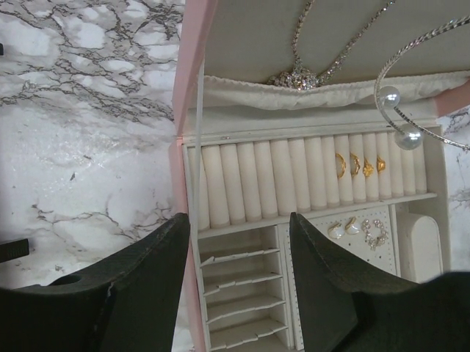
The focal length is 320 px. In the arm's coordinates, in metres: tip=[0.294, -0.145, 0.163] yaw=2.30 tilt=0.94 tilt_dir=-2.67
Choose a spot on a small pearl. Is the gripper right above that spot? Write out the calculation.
Small pearl: pixel (390, 94)
Spot straight below the gripper: (206, 208)
Error right in the image ≈ 0.120 m
Error up in the image ≈ 0.079 m
Image right, in the arm's axes = (cos(yaw), sin(yaw)) = (cos(2.30), sin(2.30)) = (-0.666, 0.746)
Image up, in the arm's axes = (-sin(yaw), cos(yaw)) = (-0.746, -0.666)
Move = error right × image right + error up × image up = 0.120 × (-0.666, 0.746) + 0.079 × (-0.746, -0.666) = (-0.139, 0.037) m
Target = tip + move = (0.294, -0.145) + (-0.139, 0.037) = (0.155, -0.108) m
Length of the move = √((-0.139)² + 0.037²) = 0.144 m
Lined up (within 0.02 m)? 0.144 ≥ 0.02, so no
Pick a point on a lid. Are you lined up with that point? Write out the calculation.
Lid: pixel (239, 31)
Spot straight below the gripper: (206, 208)
Error right in the image ≈ -0.004 m
Error up in the image ≈ 0.081 m
Image right, in the arm's axes = (cos(yaw), sin(yaw)) = (cos(2.30), sin(2.30)) = (-0.666, 0.746)
Image up, in the arm's axes = (-sin(yaw), cos(yaw)) = (-0.746, -0.666)
Move = error right × image right + error up × image up = -0.004 × (-0.666, 0.746) + 0.081 × (-0.746, -0.666) = (-0.058, -0.057) m
Target = tip + move = (0.294, -0.145) + (-0.058, -0.057) = (0.236, -0.202) m
Length of the move = √((-0.058)² + (-0.057)²) = 0.081 m
Lined up (within 0.02 m)? 0.081 ≥ 0.02, so no
